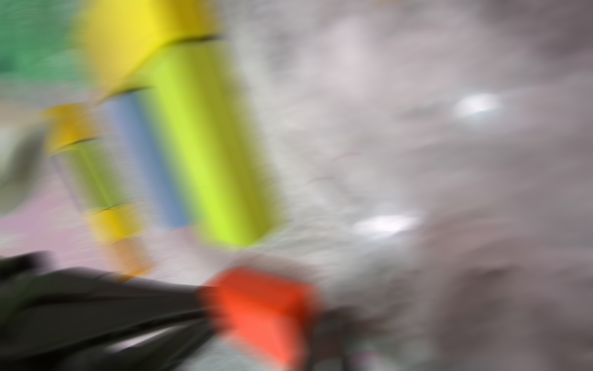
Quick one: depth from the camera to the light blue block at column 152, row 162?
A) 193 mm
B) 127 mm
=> B
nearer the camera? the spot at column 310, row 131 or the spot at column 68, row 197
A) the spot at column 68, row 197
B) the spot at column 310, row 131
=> B
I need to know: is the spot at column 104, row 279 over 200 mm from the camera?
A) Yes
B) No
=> B
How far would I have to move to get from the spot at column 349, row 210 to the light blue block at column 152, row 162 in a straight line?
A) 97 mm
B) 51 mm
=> A
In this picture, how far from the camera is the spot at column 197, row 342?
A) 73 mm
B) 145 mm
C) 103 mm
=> B
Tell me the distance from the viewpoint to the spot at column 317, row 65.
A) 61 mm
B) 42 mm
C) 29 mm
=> A
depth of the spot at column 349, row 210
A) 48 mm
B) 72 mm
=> B
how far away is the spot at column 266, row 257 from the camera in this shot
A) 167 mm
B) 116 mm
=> B
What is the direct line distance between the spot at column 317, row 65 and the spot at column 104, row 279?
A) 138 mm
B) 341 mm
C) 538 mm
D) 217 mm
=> A
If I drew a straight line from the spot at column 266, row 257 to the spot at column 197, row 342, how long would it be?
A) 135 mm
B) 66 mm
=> B
